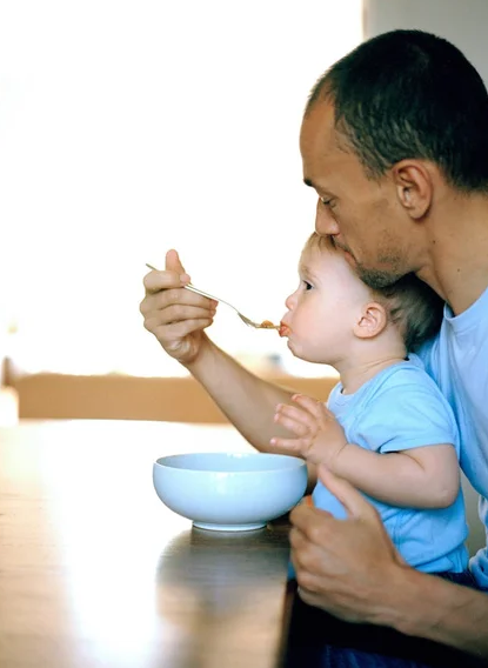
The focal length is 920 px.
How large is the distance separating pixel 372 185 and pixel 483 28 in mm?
1718

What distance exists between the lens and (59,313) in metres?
4.19

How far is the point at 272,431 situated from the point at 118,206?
9.02 ft

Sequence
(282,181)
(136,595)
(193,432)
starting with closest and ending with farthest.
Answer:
(136,595) → (193,432) → (282,181)

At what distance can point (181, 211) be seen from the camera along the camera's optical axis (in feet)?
13.4

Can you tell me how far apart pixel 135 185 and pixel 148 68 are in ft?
1.69

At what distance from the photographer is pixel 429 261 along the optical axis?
3.97 feet

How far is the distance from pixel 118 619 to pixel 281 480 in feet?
1.10

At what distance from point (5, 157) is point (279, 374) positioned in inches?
62.7

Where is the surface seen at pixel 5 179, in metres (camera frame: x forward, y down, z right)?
(4.18, -0.71, -1.09)

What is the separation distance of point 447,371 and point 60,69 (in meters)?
3.28

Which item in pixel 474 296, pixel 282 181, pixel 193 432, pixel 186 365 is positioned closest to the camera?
pixel 474 296

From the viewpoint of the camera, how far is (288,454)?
155 cm

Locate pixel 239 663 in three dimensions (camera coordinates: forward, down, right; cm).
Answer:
(70, 25, 0)

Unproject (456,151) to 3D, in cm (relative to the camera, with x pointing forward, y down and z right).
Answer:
(113, -22, 26)

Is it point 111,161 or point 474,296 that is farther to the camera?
point 111,161

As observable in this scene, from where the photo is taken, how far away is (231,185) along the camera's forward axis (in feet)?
13.3

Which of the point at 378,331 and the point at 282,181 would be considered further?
the point at 282,181

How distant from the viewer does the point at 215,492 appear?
41.6 inches

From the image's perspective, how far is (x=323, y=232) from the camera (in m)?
1.28

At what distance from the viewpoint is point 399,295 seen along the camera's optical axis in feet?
4.29

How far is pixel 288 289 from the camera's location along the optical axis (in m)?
4.05
